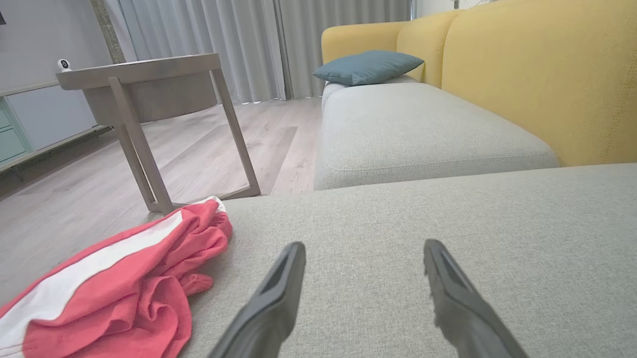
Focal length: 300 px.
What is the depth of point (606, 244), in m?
0.29
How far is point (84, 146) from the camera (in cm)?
232.3
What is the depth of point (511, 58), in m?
0.90
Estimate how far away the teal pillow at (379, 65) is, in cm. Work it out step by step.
True size ≈ 63.4 cm
Edges: (314, 75), (422, 60)
Size in pixels = √((422 - 314)² + (75 - 60)²) = 109 px
Distance from the camera = focal length × true size / size in pixels = 300 × 63.4 / 109 = 174.5 cm
